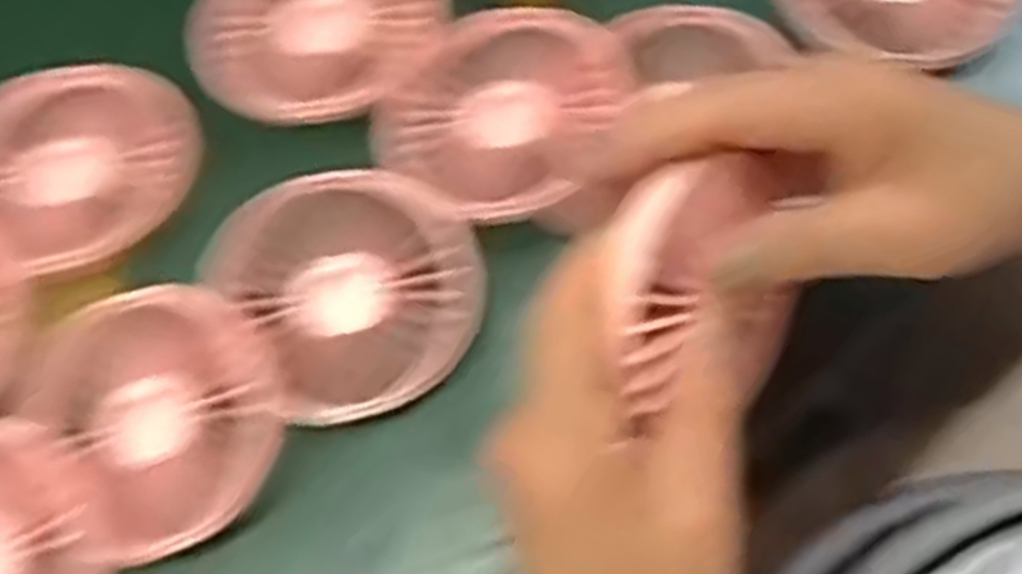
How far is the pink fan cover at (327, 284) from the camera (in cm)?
39.9
